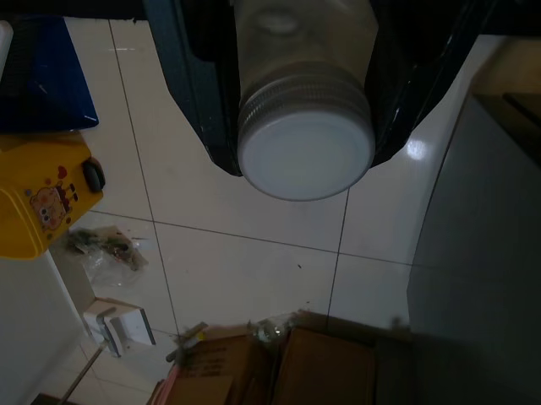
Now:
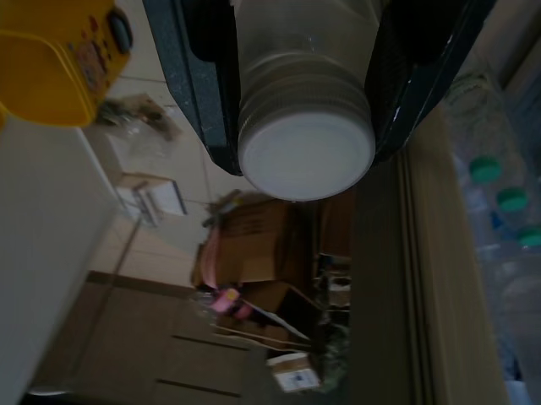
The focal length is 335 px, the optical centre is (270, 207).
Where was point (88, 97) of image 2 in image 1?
[40, 234]
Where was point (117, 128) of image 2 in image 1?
[84, 257]
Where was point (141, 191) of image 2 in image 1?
[106, 319]
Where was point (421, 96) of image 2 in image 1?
on the gripper
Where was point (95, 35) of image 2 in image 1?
[61, 180]
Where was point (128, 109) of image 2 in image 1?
[98, 239]
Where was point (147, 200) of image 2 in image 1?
[112, 328]
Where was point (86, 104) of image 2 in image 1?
[37, 240]
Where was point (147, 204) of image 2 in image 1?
[112, 332]
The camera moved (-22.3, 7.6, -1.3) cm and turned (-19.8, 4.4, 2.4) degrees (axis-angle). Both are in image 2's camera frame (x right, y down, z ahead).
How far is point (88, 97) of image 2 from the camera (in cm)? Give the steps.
Match in image 1: (40, 234)
Lens distortion: small
With the camera's turn undone = (40, 234) rotated by (19.8, -4.4, -2.4) degrees = (-9, 125)
Parallax in x = -9 − 88 = -97 px
Pixels from centre = -9 − 270 = -279 px
Depth = (focal length × move right − pixels from centre × move ahead) / parallax = (335 × (-22.3) − (-279) × (-1.3)) / (-97) = (-7470.5 − 362.7) / (-97) = -7833.2 / (-97) = 80.8 cm
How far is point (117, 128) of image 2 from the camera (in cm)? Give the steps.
Match in image 1: (84, 257)
Lens distortion: small
With the camera's turn undone = (84, 257) rotated by (19.8, -4.4, -2.4) degrees = (48, 148)
Parallax in x = 48 − 117 = -69 px
Pixels from centre = 48 − 270 = -222 px
Depth = (focal length × move right − pixels from centre × move ahead) / parallax = (335 × (-22.3) − (-222) × (-1.3)) / (-69) = (-7470.5 − 288.6) / (-69) = -7759.1 / (-69) = 112.5 cm
